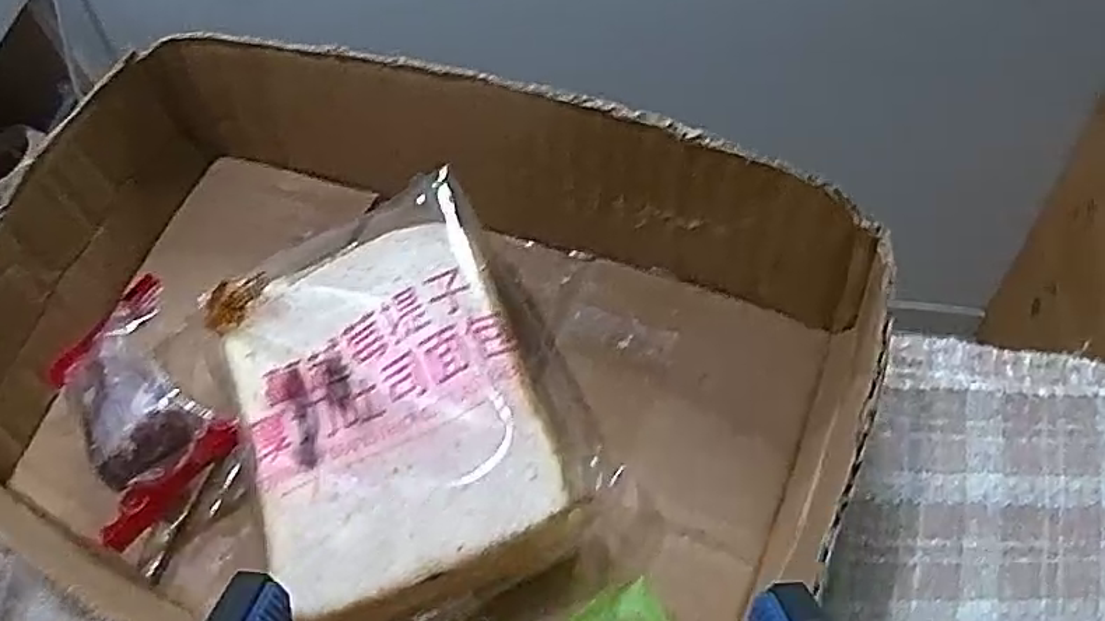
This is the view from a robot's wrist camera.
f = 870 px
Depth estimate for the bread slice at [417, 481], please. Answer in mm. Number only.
209
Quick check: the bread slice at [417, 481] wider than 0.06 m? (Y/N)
Y
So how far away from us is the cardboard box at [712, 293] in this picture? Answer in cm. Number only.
25.9
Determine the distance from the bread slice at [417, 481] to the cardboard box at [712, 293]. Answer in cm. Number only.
11.1
